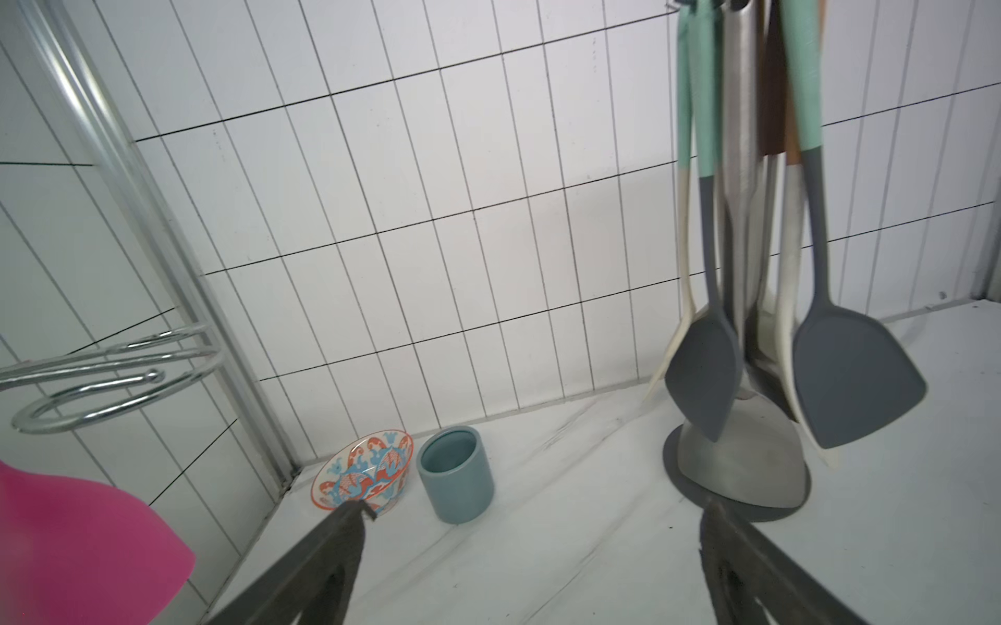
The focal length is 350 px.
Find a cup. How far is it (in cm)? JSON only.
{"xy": [456, 473], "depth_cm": 36.0}
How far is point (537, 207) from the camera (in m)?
0.483
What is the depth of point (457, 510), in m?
0.375
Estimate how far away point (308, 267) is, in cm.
48.6
